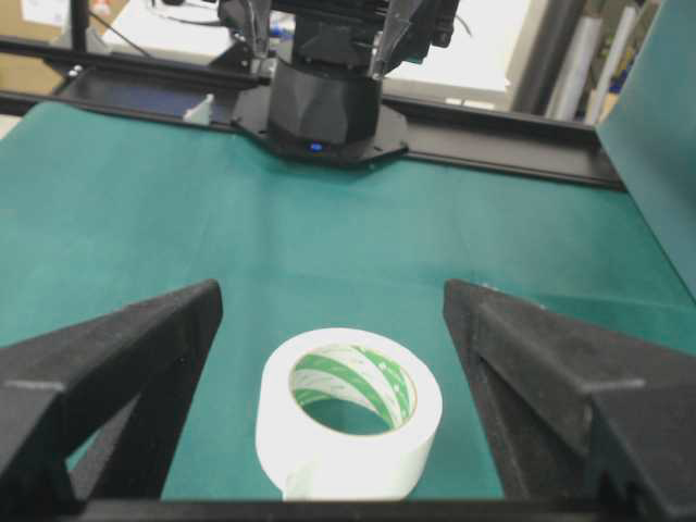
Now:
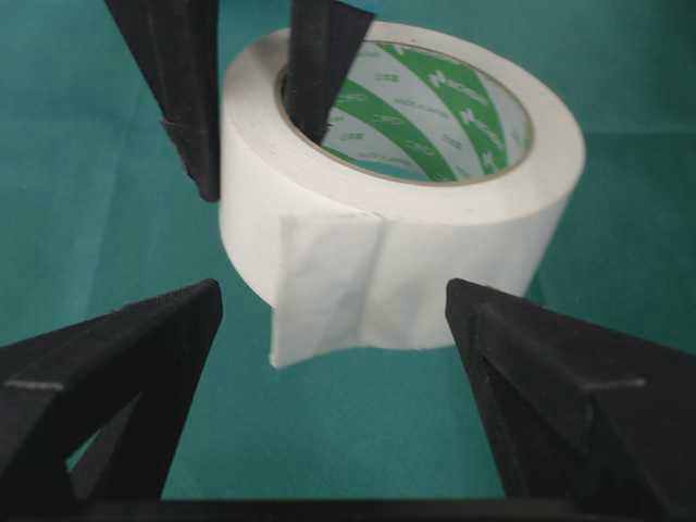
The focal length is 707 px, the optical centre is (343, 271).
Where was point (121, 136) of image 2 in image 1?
[184, 263]
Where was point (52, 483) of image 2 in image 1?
on the gripper
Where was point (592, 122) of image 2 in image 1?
[547, 285]
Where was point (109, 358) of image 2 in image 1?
on the gripper
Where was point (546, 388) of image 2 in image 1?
on the gripper
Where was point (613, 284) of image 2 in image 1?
hidden
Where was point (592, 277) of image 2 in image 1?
hidden
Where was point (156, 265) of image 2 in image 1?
hidden
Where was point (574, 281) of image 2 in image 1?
hidden
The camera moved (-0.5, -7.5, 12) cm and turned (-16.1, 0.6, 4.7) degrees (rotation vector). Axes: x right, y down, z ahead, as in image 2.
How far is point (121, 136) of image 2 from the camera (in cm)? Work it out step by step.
Same point in image 1: (184, 263)
Lens distortion: small
Without the rotation = (184, 263) rotated by (16.1, -0.6, -4.7) degrees = (161, 73)
Shift in y = 73 - 136 = -63 px
Pixels from centre = 73 - 271 = -198 px
Depth = (focal length × move down - pixels from centre × move ahead) / shift = (707 × (-7.5) - (-198) × 12) / (-63) = (-5302.5 - (-2376)) / (-63) = -2926.5 / (-63) = 46.5 cm
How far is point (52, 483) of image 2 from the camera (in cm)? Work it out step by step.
Same point in image 1: it moves with the camera, so can't triangulate
Depth by eye ≈ 8.2 cm
